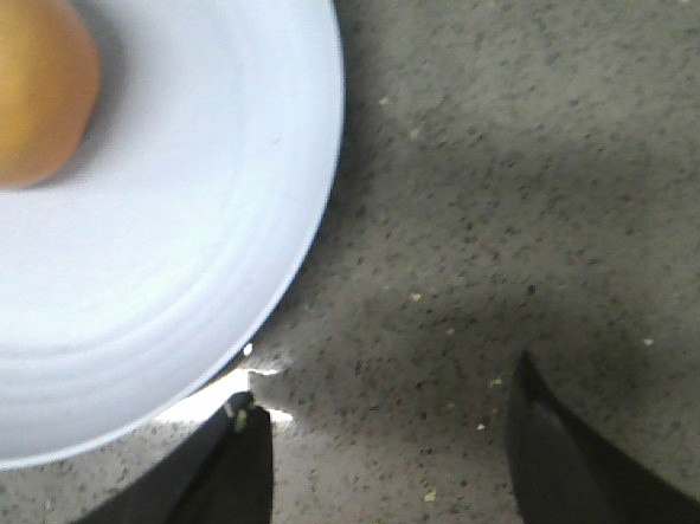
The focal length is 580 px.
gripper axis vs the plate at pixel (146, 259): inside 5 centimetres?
no
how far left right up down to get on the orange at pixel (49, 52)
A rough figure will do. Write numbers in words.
left by ten centimetres, then up by seven centimetres
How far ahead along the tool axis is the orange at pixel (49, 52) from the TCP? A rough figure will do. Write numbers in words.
nine centimetres
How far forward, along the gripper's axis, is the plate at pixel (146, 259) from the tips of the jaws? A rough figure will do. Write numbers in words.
ten centimetres
